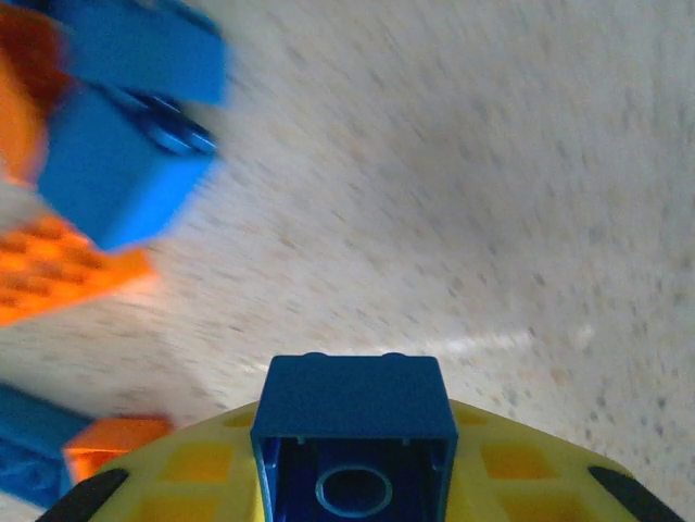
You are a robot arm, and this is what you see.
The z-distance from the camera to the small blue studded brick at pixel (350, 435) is 65 mm.
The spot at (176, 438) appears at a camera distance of 72 mm.
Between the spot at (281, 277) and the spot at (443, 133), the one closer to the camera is the spot at (443, 133).
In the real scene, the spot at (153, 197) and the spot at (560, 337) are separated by 135 mm, point to point.
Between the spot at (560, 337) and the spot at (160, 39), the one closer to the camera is the spot at (160, 39).
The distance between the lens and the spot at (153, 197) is 124 mm.
